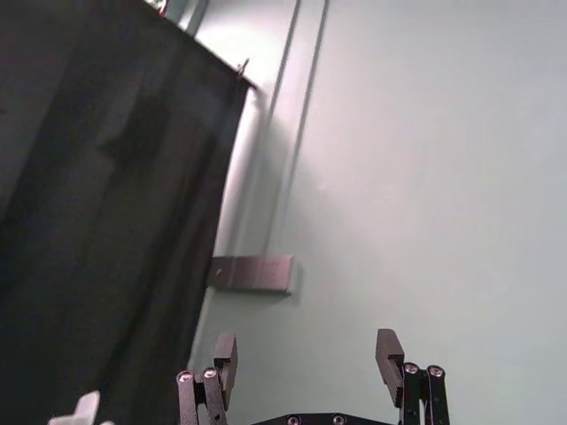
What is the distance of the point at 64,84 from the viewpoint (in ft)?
2.642

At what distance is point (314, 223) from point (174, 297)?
0.411 m

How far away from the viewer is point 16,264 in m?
0.703

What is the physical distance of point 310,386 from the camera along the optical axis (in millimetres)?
719

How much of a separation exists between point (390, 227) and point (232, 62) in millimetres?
1011

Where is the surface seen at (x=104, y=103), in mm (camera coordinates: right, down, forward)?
(-452, -279, 875)

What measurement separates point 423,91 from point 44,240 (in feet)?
3.158

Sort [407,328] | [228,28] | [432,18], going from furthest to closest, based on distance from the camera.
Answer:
[228,28] → [432,18] → [407,328]

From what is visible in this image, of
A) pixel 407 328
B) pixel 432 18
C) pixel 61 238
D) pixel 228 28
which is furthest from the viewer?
pixel 228 28

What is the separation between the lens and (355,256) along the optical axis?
2.600 feet

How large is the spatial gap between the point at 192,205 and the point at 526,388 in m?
0.856

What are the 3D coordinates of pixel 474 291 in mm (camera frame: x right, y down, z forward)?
(355, 145, 642)

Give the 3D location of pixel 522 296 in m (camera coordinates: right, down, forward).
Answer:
(0.416, 0.144, 0.601)

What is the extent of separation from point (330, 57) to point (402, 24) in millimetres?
232

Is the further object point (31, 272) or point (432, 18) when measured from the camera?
point (432, 18)

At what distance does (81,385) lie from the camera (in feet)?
2.462

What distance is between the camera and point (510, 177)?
2.278 feet

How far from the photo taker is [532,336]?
571mm

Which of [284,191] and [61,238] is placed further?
[284,191]

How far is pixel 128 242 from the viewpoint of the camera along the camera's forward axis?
86.7cm

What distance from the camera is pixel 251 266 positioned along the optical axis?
0.870m

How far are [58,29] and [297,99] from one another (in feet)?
2.149

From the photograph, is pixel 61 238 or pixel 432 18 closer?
pixel 61 238
